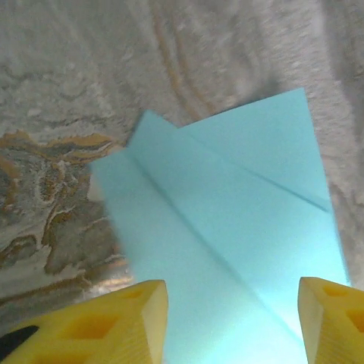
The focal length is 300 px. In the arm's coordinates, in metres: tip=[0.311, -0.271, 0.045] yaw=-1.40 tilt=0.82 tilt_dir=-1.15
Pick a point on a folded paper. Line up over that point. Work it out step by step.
Folded paper: pixel (230, 220)
Where the gripper would land: (170, 258)
Offset right in the image ~ 0.032 m
Offset up in the image ~ 0.007 m
Image right, in the arm's axes = (cos(yaw), sin(yaw)) = (cos(-1.40), sin(-1.40)) = (0.170, -0.985)
Image up, in the arm's axes = (-sin(yaw), cos(yaw)) = (0.985, 0.170)
Move = offset right * image right + offset up * image up = 0.032 * (0.170, -0.985) + 0.007 * (0.985, 0.170) = (0.012, -0.030) m
Goal = tip + move = (0.311, -0.271) + (0.012, -0.030) = (0.323, -0.301) m
Length of the move = sqrt(0.012**2 + (-0.030)**2) = 0.032 m
Lined up before moving (within 0.02 m)? 0.032 >= 0.02, so no
